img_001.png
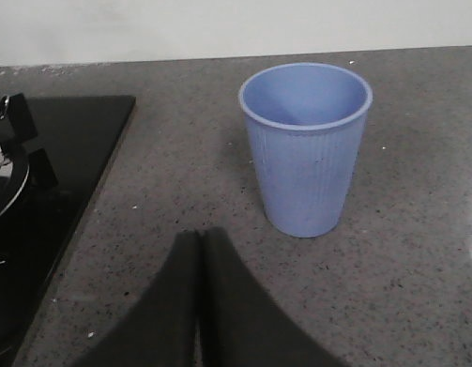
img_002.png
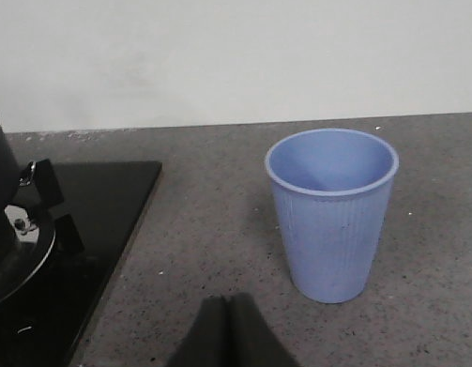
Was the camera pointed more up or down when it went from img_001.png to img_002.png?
up
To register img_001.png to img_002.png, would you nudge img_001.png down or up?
down
